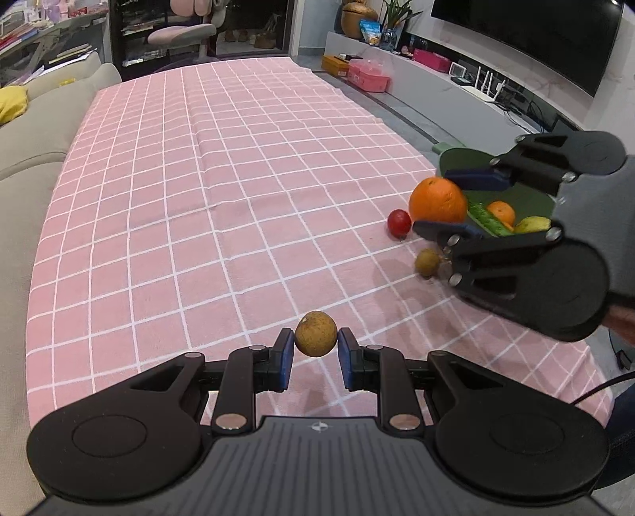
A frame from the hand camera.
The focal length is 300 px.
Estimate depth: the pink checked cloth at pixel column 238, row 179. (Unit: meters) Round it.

around 0.35m

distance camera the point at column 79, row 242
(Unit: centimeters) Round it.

around 25cm

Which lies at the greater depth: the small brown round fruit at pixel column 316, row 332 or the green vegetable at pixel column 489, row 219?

the green vegetable

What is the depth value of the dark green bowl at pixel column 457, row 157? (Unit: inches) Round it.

around 13in

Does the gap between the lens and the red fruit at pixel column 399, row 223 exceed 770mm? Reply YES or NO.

NO

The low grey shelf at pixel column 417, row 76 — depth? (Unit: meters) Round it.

around 1.59m

